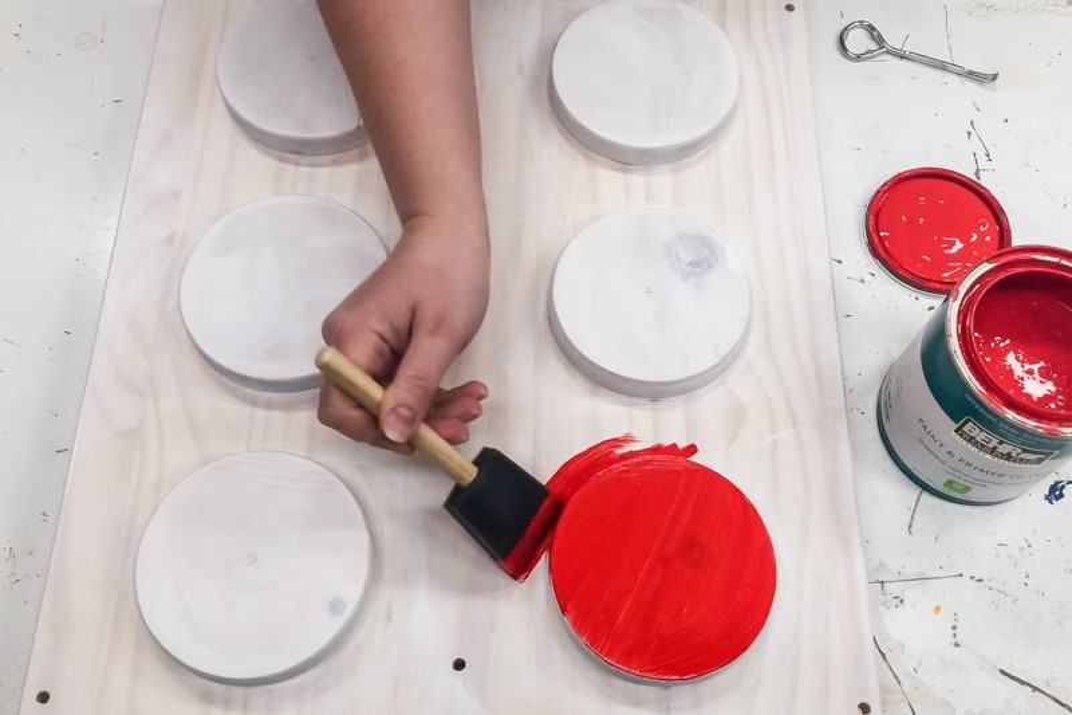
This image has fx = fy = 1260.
Depth estimate for the foam paint brush near (477,483), please.
A: 7 in
B: 25 in
C: 13 in
D: 50 in

B

Tell me the distance from the viewpoint to the paint can lid near (934,227).
A: 15 in
B: 46 in
C: 22 in
D: 32 in

D

how wide would u say the paint can lid near (934,227) is
A: 4 in
B: 1 in
C: 2 in
D: 7 in

A

Grasp planning: width of the wooden circle near (253,568)?
A: 10 in
B: 5 in
C: 3 in
D: 1 in

B

